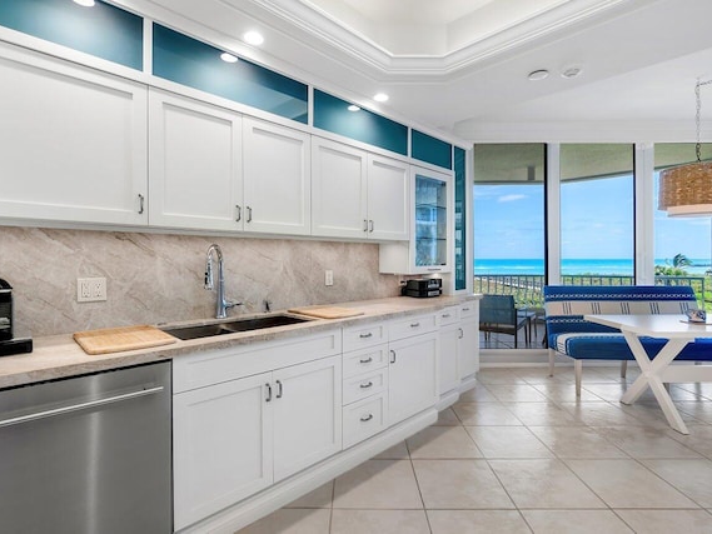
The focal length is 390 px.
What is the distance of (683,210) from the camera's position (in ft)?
10.2

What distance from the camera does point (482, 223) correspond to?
15.6ft

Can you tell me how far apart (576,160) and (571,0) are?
3083 mm

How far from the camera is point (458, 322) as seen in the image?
11.5 ft

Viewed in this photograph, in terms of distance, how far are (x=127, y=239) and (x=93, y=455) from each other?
108 centimetres

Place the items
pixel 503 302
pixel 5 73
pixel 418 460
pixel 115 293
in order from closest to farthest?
pixel 5 73
pixel 115 293
pixel 418 460
pixel 503 302

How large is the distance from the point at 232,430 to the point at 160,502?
1.20 ft

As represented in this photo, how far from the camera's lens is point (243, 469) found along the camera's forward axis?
6.03ft

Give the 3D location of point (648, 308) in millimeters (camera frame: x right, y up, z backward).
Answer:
(3172, -447, -4253)

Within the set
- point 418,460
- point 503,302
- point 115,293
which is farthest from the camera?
point 503,302

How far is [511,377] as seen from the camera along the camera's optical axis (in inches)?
169

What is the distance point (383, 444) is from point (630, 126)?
461 cm

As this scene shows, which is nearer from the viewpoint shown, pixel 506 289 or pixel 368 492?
pixel 368 492

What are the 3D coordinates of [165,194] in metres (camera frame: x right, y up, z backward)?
(-0.93, 0.36, -1.91)

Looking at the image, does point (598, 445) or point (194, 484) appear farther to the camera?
point (598, 445)

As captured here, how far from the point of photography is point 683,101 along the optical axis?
404 centimetres

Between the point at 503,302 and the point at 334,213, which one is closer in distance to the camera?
the point at 334,213

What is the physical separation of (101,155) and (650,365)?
411 cm

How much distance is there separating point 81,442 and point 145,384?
0.26m

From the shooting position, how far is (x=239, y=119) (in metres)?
2.20

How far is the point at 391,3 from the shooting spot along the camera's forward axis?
2.62 meters

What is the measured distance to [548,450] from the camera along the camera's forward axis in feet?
8.67

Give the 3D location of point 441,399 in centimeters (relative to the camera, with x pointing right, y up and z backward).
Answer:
(72, -113, -333)
